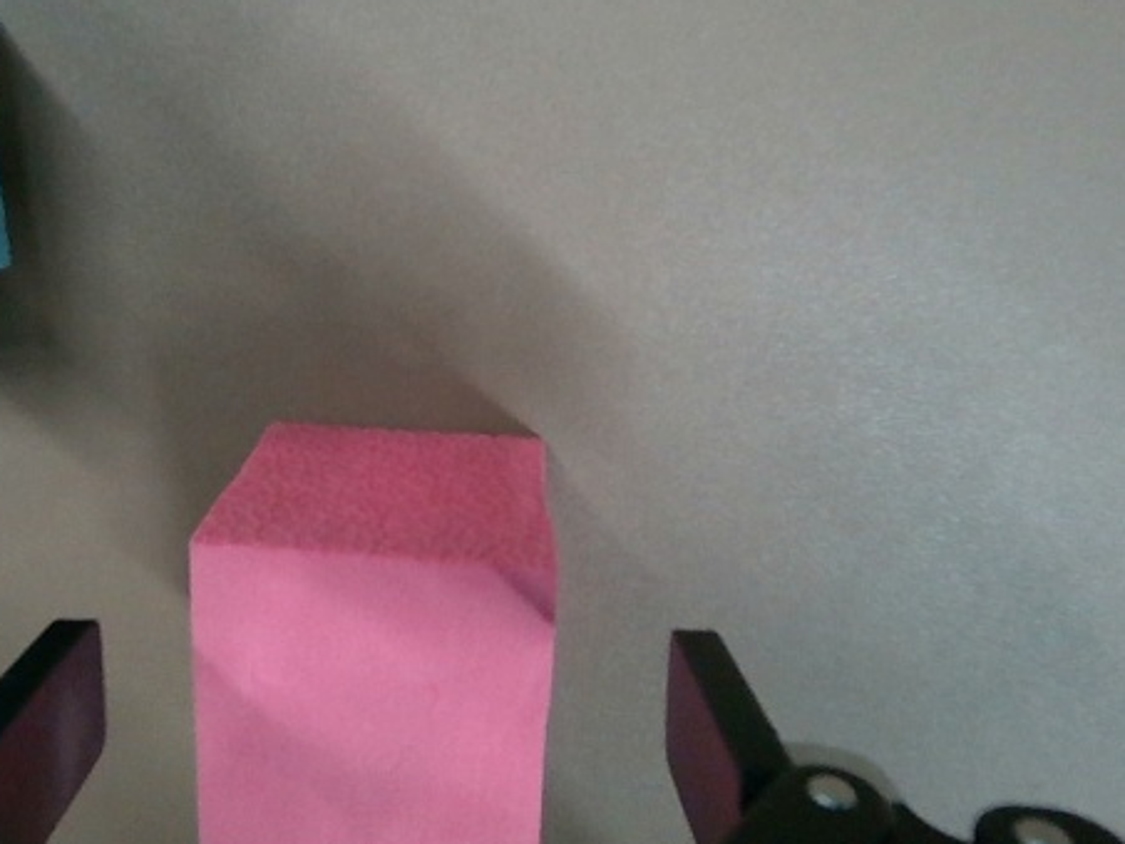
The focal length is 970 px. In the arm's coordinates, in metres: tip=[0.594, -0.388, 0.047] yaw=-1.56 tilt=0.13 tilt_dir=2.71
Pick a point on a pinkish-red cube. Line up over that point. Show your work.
Pinkish-red cube: pixel (373, 644)
Going straight down, the gripper lands at: (386, 679)
Gap right in the image: about -0.001 m
Gap up in the image: about 0.011 m
Image right, in the arm's axes = (cos(yaw), sin(yaw)) = (cos(-1.56), sin(-1.56)) = (0.011, -1.000)
Image up, in the arm's axes = (-sin(yaw), cos(yaw)) = (1.000, 0.011)
Move = gap right * image right + gap up * image up = -0.001 * (0.011, -1.000) + 0.011 * (1.000, 0.011) = (0.011, 0.001) m
New position = tip + move = (0.594, -0.388) + (0.011, 0.001) = (0.605, -0.387) m
Distance to move = sqrt(0.011^2 + 0.001^2) = 0.011 m
Lined up to begin with (within 0.02 m)? 0.011 < 0.02, so yes
